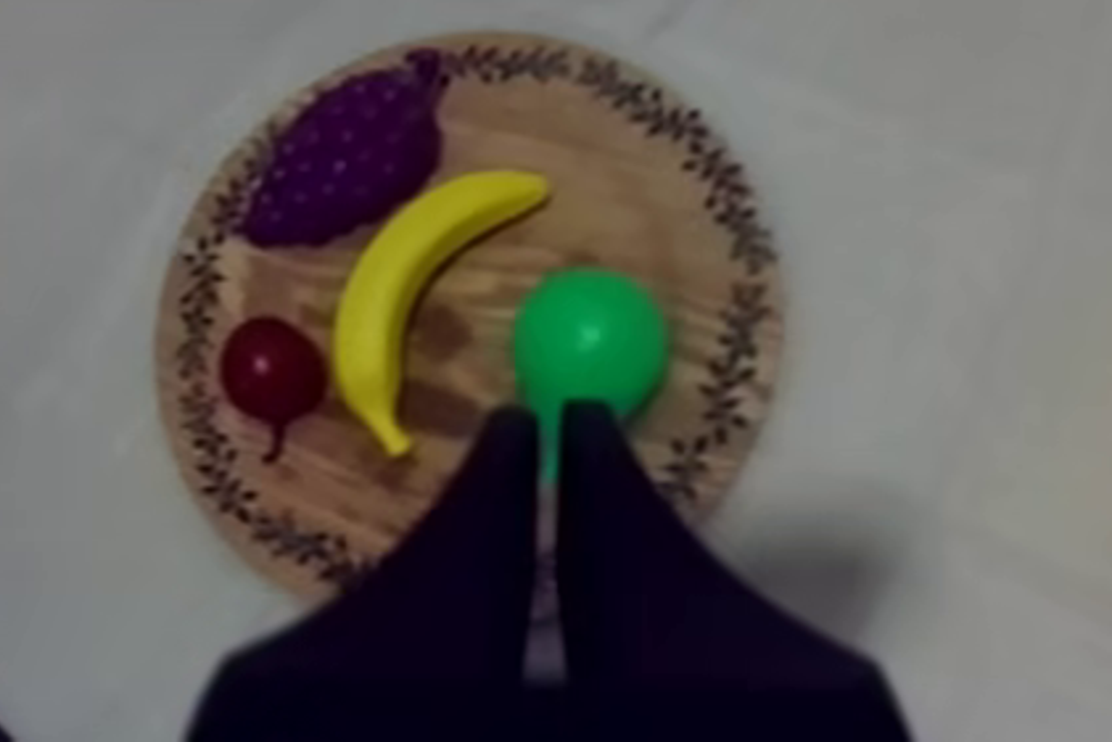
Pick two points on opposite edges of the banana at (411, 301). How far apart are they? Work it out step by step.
Actual span ≈ 12.7 cm
Edges: (353, 410), (483, 171)
Apparent span = √((483 − 353)² + (410 − 171)²) = 272 px
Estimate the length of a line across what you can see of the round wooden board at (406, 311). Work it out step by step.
Actual span ≈ 30.7 cm
Edges: (160, 364), (769, 235)
Apparent span = √((769 − 160)² + (364 − 235)²) = 623 px
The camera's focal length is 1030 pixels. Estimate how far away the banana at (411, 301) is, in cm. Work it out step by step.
Distance from the camera = focal length × actual span / apparent span = 1030 × 12.7 / 272 = 48.1 cm
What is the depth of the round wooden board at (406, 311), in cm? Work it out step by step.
Distance from the camera = focal length × actual span / apparent span = 1030 × 30.7 / 623 = 50.8 cm
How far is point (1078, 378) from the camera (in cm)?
44.5
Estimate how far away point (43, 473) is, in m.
0.472
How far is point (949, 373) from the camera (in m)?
0.453
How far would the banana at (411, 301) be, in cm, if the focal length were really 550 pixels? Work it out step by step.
Distance from the camera = focal length × actual span / apparent span = 550 × 12.7 / 272 = 25.7 cm
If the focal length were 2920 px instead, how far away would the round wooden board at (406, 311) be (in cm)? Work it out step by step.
Distance from the camera = focal length × actual span / apparent span = 2920 × 30.7 / 623 = 143.9 cm
